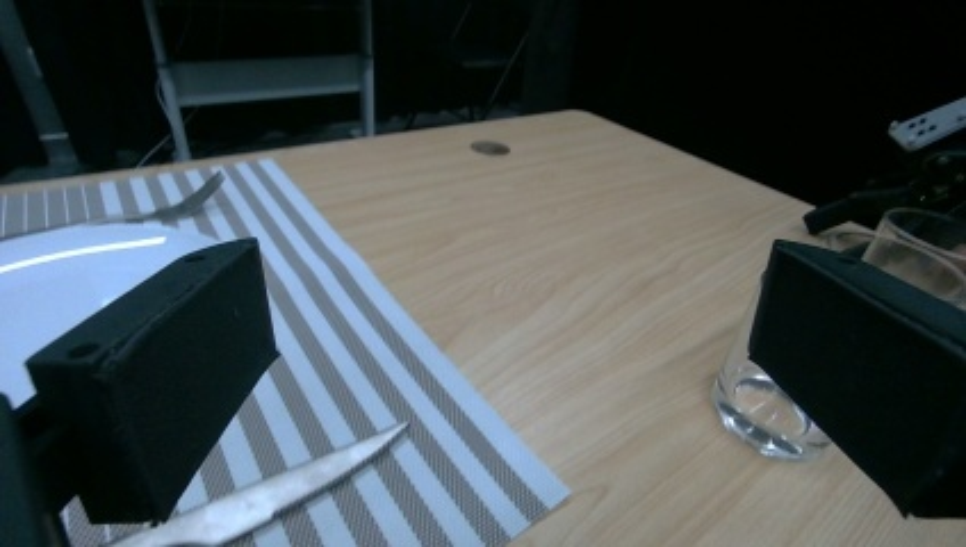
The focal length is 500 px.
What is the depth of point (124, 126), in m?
1.937
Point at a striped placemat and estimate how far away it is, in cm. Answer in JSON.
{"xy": [461, 486], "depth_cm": 23.6}
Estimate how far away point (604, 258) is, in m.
0.423
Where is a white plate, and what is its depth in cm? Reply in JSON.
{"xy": [71, 267], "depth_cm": 32.8}
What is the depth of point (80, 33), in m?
1.739
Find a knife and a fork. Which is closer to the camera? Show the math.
Knife: at (228, 518), depth ~ 20.7 cm
Fork: at (183, 208), depth ~ 40.4 cm
Comparison: 20.7 < 40.4
Closer: knife
